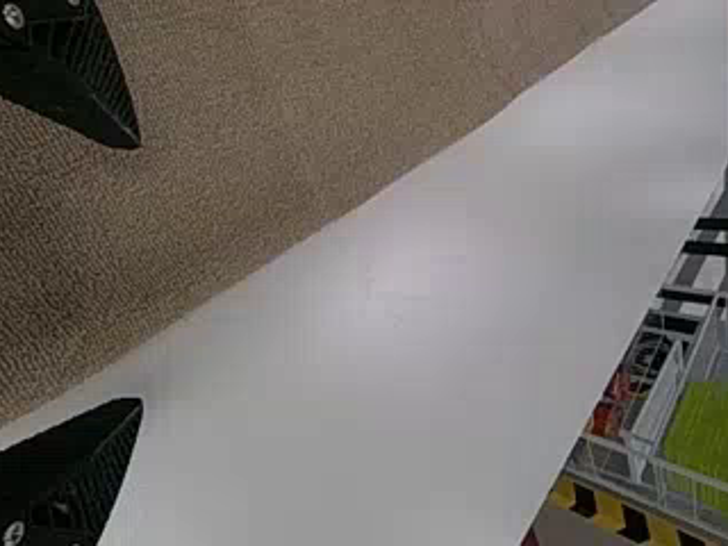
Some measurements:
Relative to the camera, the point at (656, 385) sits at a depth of 196.1cm.
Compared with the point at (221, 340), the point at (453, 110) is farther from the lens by 9.5cm.
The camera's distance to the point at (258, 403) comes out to 27.4cm.
